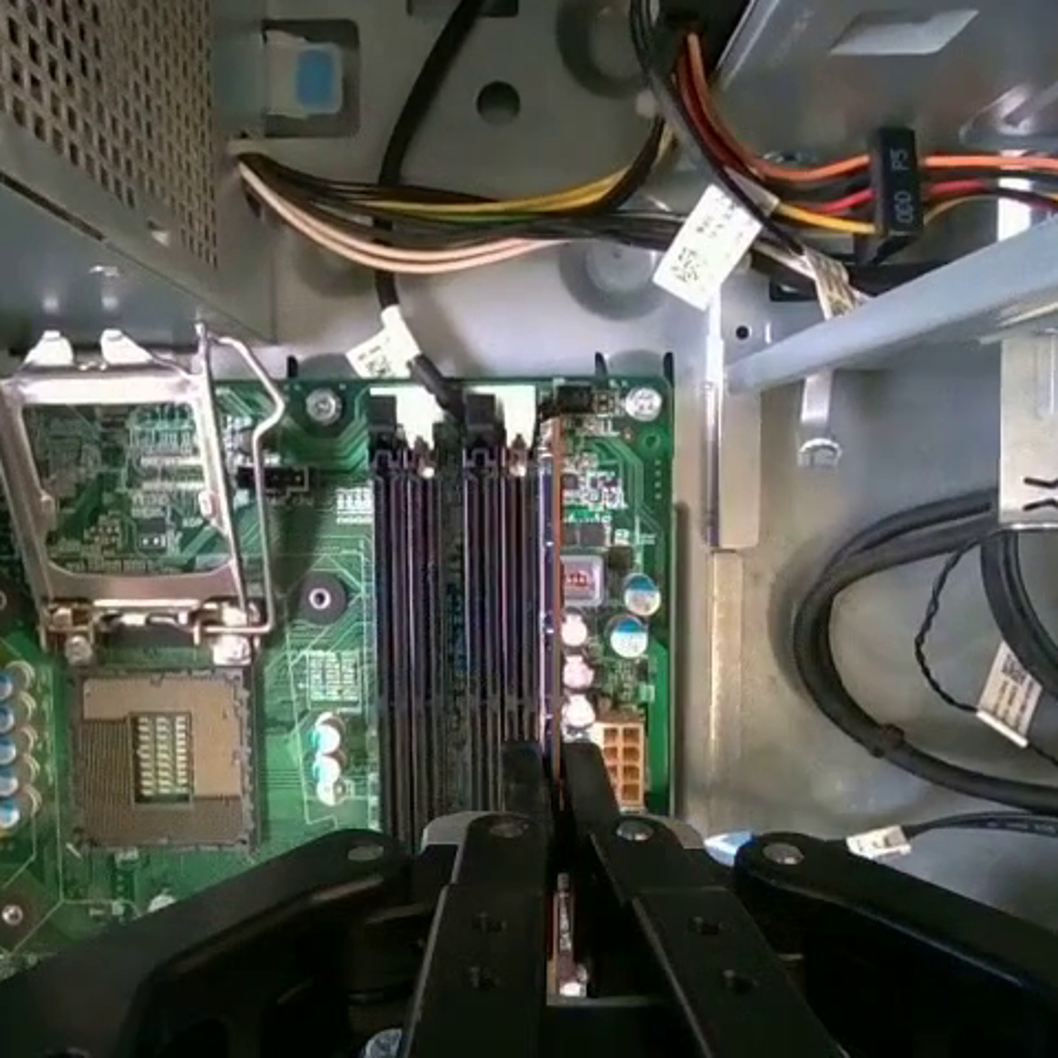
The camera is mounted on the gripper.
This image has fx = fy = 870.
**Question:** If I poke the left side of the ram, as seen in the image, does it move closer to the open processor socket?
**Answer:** no

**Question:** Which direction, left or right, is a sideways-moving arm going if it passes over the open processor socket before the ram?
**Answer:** right

